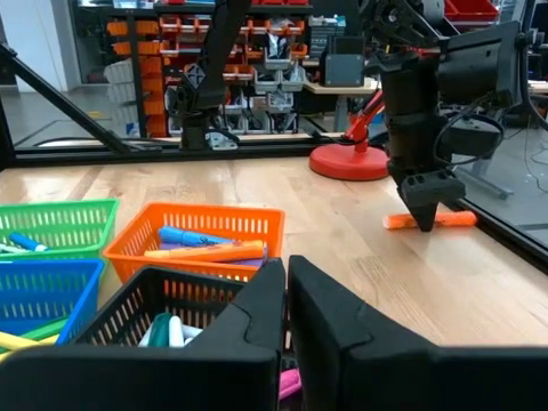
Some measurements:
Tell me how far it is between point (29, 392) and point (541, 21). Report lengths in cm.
Roughly 519.1 cm.

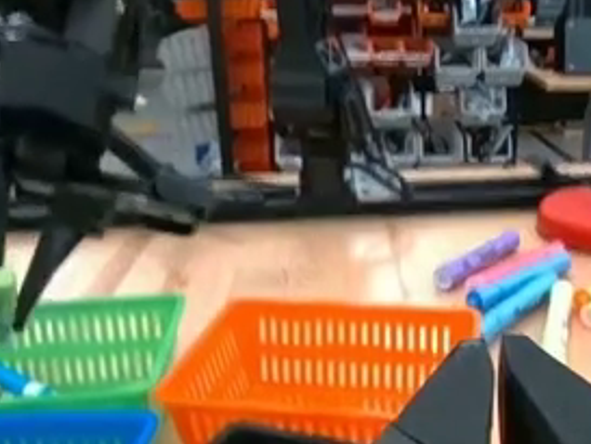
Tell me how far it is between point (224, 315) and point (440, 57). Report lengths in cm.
Roughly 195.6 cm.

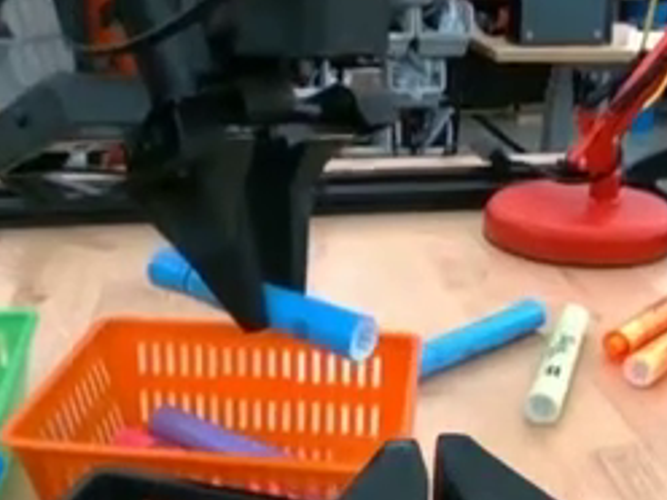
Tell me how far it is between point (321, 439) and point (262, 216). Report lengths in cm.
Roughly 11.5 cm.

